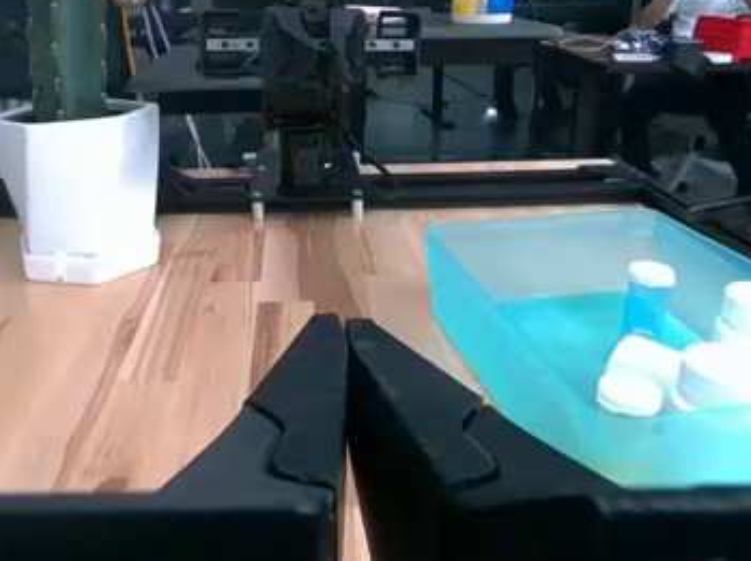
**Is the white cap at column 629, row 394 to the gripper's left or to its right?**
Right.

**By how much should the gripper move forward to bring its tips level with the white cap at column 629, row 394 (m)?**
About 0.176 m.

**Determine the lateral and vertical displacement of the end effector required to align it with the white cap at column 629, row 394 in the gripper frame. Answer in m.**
0.147 m right; 0.130 m down.

